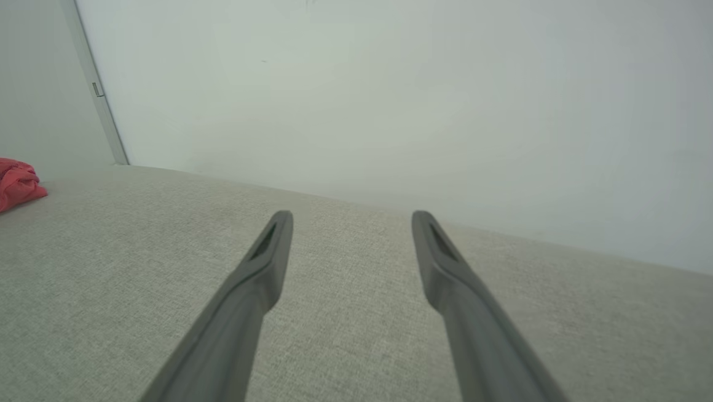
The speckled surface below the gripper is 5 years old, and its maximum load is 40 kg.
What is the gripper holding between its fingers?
The gripper isn't holding anything.
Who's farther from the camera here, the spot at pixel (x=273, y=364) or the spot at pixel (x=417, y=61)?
spot at pixel (x=417, y=61)
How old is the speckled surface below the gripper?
The speckled surface is 5 years old.
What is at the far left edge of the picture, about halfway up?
A crumpled red cloth-like item
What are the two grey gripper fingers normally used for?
Grasping and picking up objects
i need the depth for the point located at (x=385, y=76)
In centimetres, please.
48.3
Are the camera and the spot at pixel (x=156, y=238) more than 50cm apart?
no
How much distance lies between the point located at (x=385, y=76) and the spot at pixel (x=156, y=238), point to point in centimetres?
39.3
